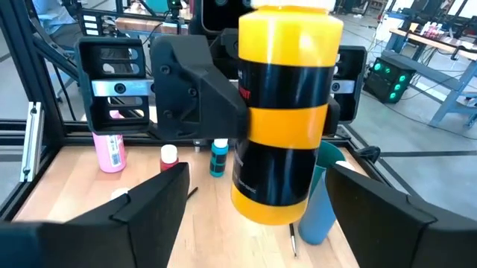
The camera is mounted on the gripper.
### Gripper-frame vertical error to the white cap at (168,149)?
122 millimeters down

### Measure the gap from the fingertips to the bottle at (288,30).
approx. 62 millimeters

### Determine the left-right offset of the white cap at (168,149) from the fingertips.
133 millimeters left

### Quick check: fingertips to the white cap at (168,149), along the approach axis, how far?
approx. 290 millimeters

